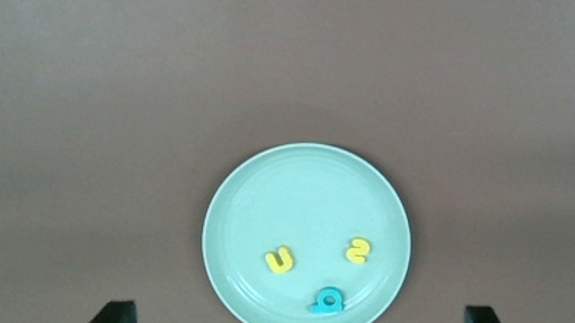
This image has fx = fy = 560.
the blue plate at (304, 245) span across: 0.196 m
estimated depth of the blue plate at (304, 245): 0.549 m
